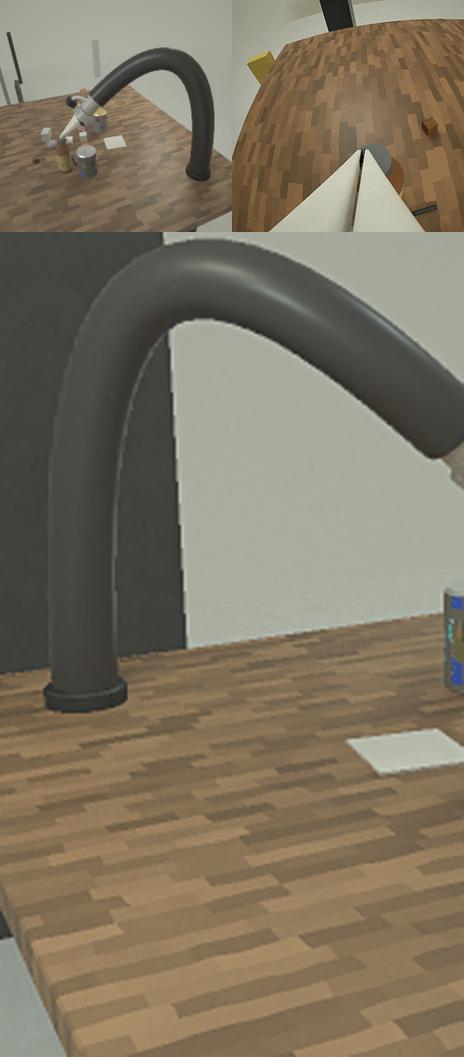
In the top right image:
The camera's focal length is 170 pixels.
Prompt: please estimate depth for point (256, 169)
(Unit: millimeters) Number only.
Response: 329

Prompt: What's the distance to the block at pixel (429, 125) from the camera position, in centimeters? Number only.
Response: 26.3

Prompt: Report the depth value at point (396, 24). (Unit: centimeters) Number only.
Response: 59.0

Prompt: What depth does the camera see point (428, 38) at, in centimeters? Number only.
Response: 47.5

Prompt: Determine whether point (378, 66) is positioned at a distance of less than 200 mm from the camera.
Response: no

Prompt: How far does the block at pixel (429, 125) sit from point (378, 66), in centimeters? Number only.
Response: 23.7

